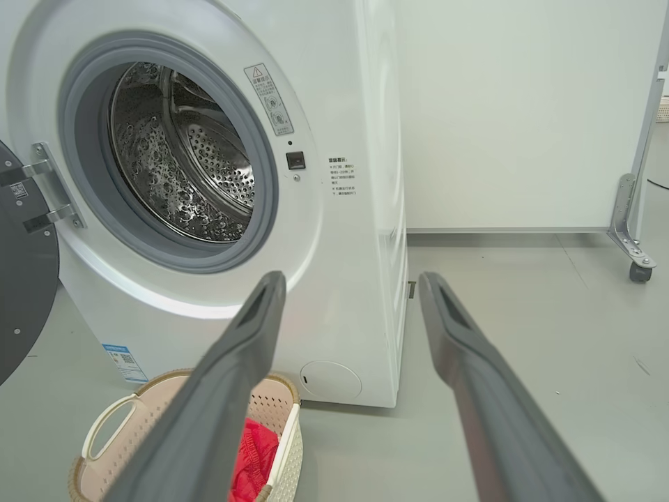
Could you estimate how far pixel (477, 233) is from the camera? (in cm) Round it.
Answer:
105 cm
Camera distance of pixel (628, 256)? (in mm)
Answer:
835 mm
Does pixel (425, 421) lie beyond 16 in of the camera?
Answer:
yes
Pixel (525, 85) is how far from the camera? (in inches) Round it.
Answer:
33 in
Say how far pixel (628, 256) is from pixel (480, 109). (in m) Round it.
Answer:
0.53 m
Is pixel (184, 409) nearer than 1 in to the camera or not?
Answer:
no
